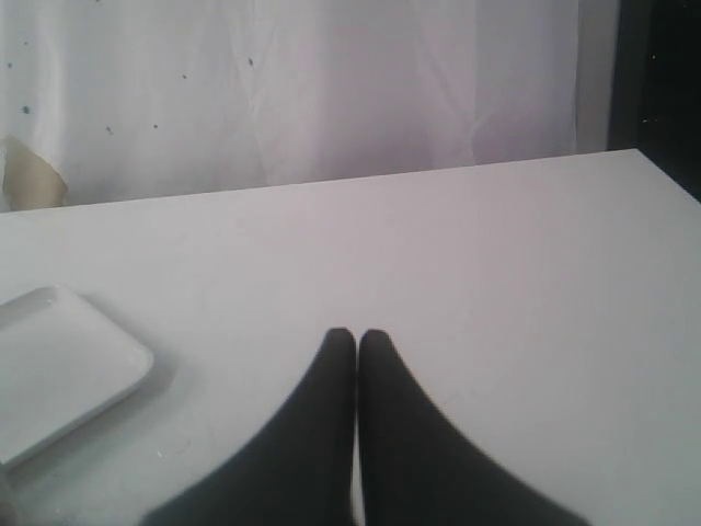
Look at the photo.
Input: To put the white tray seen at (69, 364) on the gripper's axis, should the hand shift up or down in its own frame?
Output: You'd move down.
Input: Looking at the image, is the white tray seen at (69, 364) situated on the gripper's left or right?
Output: Hmm, left.
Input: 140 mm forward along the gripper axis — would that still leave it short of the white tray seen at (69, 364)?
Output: Yes.
